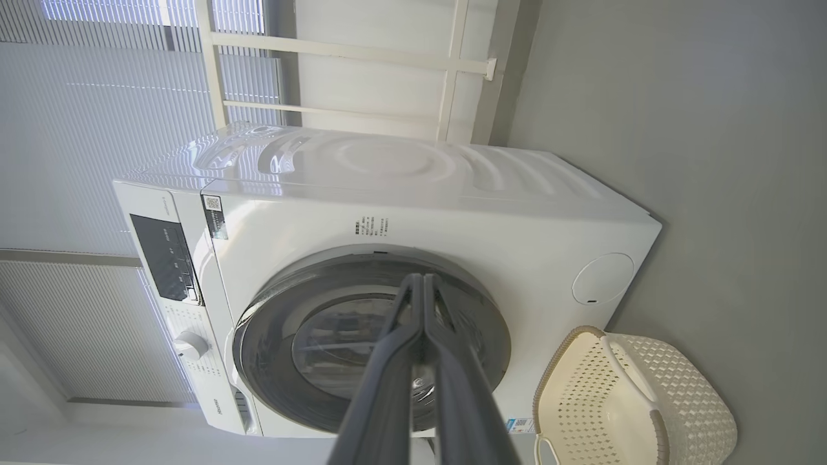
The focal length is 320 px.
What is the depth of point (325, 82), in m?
1.04
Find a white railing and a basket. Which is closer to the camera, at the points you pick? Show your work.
White railing: pixel (452, 63), depth ≈ 97.5 cm
Basket: pixel (630, 409), depth ≈ 54.5 cm
Comparison: 54.5 < 97.5
Closer to the camera: basket
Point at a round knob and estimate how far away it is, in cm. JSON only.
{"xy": [190, 344], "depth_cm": 49.4}
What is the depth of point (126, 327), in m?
1.57
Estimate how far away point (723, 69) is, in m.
0.39
